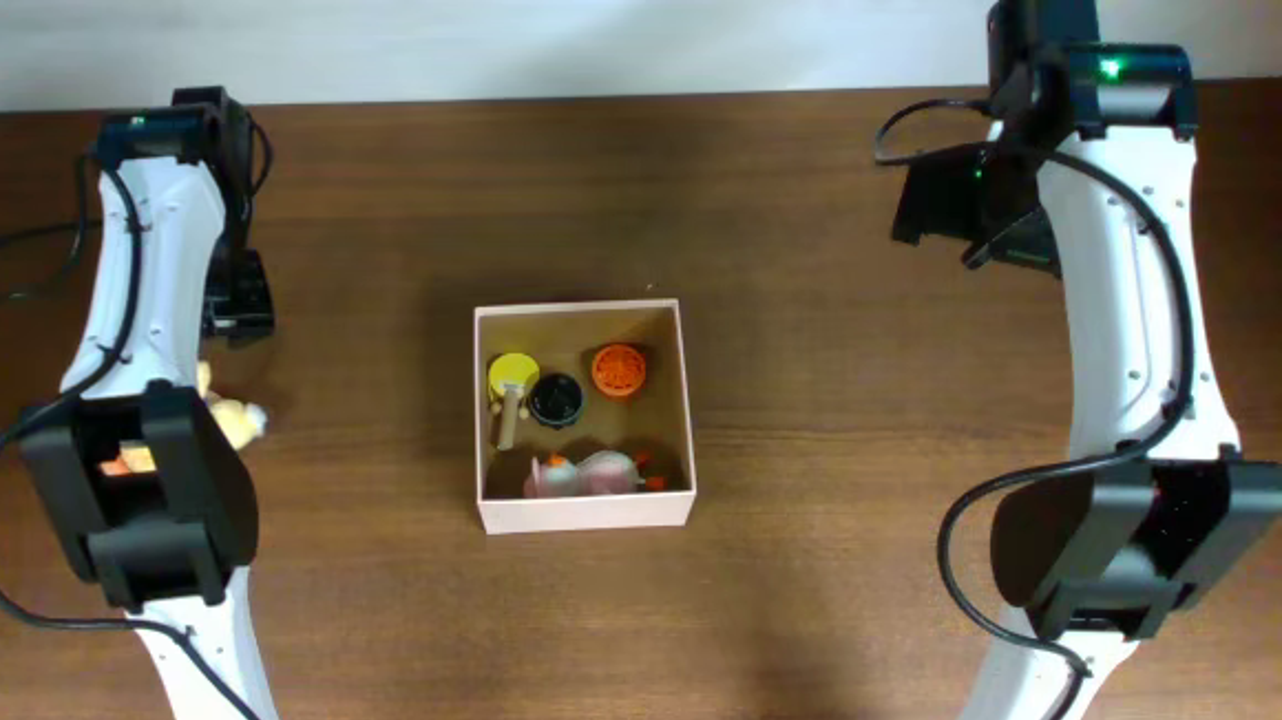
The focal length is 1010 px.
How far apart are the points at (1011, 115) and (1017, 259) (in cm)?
17.7
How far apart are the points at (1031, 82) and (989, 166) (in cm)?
10.7
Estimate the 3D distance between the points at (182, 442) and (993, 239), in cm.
55.1
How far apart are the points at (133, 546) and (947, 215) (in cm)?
57.7
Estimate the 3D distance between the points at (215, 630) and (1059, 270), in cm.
61.7
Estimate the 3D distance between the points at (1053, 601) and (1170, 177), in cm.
22.8
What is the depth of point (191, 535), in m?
0.56
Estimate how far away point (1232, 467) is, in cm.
47.1
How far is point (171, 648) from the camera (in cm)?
59.6
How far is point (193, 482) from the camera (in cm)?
54.0
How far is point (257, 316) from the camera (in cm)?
80.7
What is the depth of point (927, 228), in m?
0.72
